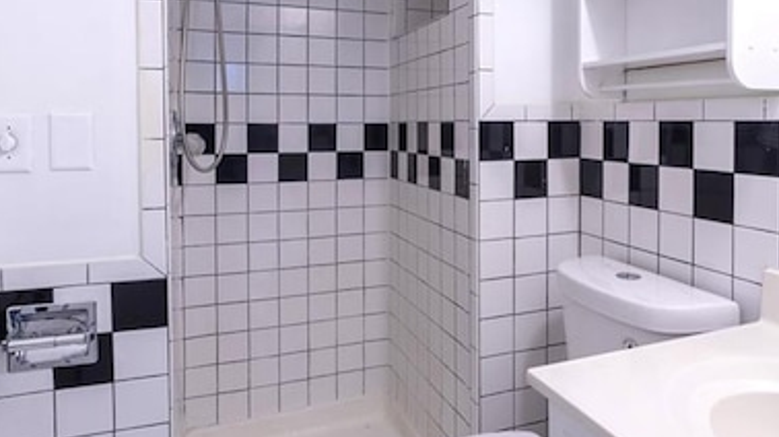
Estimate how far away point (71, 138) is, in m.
1.247
